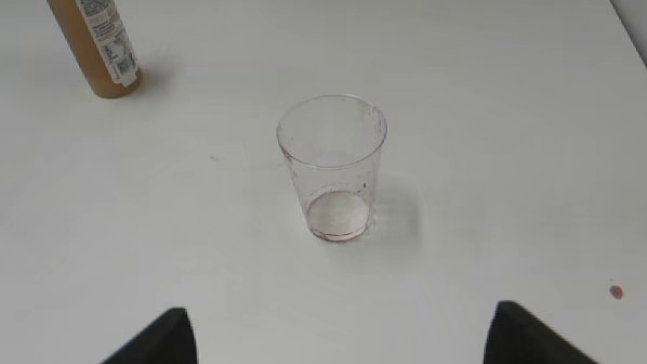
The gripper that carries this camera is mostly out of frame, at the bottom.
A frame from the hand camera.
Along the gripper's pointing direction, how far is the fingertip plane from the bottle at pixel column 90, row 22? Approximately 39.1 cm
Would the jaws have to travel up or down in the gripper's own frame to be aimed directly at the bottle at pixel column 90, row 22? Up
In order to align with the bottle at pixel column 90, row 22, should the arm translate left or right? Left
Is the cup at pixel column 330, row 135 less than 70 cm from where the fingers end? Yes
